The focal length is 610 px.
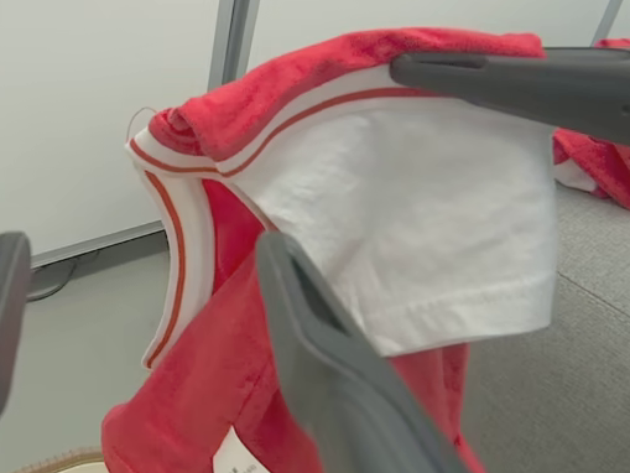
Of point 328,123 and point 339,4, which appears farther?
point 339,4

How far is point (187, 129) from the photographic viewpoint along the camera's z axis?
7.76 inches

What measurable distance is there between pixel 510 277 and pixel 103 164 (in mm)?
663

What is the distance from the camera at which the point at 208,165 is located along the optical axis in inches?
8.38

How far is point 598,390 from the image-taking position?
0.46 m

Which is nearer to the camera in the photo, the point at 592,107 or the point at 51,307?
the point at 592,107

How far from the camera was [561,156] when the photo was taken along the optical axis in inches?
21.18

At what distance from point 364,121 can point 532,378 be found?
0.33m

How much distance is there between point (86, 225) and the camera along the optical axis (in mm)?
800

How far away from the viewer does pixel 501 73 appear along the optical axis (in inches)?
7.74

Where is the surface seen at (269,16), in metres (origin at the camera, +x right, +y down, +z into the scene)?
(-0.063, -0.310, 0.850)

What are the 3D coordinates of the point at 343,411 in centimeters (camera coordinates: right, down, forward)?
(0.3, 1.9, 6.9)

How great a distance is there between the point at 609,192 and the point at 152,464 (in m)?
0.42

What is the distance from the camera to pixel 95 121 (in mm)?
725

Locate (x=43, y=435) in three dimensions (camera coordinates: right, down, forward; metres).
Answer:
(-0.297, 0.224, 0.633)

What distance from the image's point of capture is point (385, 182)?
0.735 ft

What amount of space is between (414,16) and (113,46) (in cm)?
57.1

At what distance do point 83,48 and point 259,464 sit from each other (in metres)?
0.57

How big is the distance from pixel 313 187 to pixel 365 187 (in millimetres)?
18

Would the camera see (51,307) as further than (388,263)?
Yes

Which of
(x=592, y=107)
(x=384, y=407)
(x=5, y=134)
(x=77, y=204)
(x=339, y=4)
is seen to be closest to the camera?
(x=384, y=407)

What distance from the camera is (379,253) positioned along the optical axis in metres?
0.23

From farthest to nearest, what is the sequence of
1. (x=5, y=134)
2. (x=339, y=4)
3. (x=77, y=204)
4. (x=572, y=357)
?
(x=339, y=4), (x=77, y=204), (x=5, y=134), (x=572, y=357)
